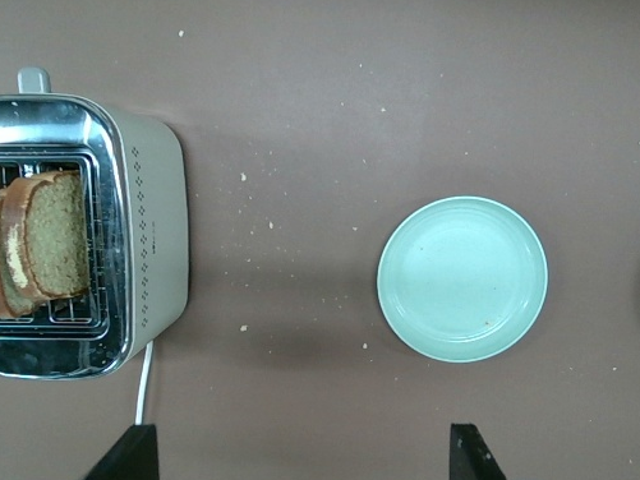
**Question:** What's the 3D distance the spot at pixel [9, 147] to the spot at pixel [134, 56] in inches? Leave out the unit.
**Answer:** 8.6

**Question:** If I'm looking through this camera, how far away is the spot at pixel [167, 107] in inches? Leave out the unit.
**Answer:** 23.1

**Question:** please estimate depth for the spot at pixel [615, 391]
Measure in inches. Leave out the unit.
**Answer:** 23.7

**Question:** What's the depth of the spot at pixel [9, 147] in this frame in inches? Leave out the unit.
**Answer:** 16.4

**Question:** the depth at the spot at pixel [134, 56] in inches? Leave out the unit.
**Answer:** 22.9

